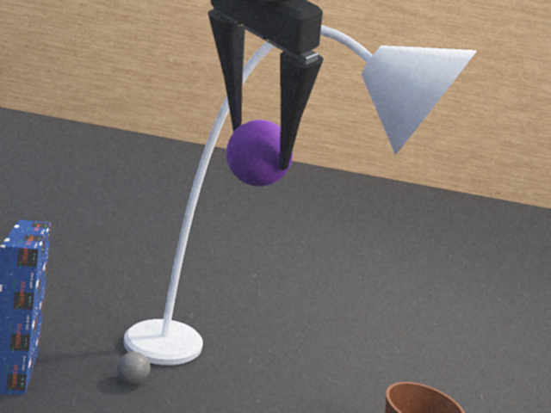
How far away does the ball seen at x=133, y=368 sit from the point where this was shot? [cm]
Around 62.7 centimeters.

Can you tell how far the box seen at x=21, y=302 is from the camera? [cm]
Approximately 56.1 centimeters.

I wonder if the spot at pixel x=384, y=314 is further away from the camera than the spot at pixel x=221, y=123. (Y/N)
Y.

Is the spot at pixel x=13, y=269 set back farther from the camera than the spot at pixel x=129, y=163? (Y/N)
N.

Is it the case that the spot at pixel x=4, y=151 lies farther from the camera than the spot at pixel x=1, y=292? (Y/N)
Y.

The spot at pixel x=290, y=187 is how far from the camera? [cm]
Roughly 226.3 centimeters.

